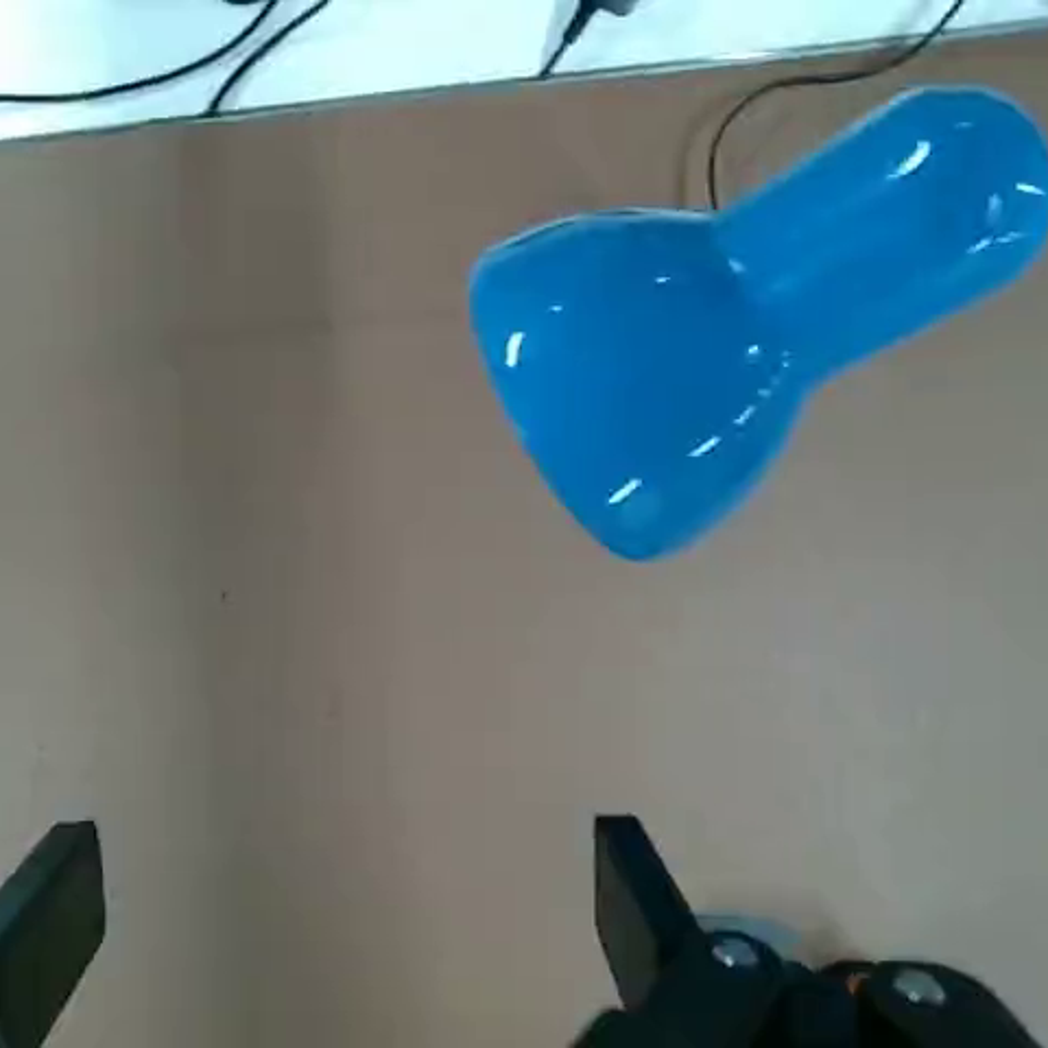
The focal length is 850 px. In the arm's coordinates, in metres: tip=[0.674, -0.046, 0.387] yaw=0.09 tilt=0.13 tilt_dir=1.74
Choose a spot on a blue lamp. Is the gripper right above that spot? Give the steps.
Blue lamp: at (658, 343)
Going straight down, the gripper lands at: (397, 623)
Offset right in the image ≈ 0.073 m
Offset up in the image ≈ 0.102 m
Image right, in the arm's axes = (cos(yaw), sin(yaw)) = (cos(0.09), sin(0.09)) = (0.996, 0.090)
Image up, in the arm's axes = (-sin(yaw), cos(yaw)) = (-0.090, 0.996)
Move = offset right × image right + offset up × image up = 0.073 × (0.996, 0.090) + 0.102 × (-0.090, 0.996) = (0.064, 0.108) m
Goal = tip + move = (0.674, -0.046) + (0.064, 0.108) = (0.738, 0.062) m
Distance to move = √(0.064² + 0.108²) = 0.126 m
Lined up (within 0.02 m)? 0.126 ≥ 0.02, so no
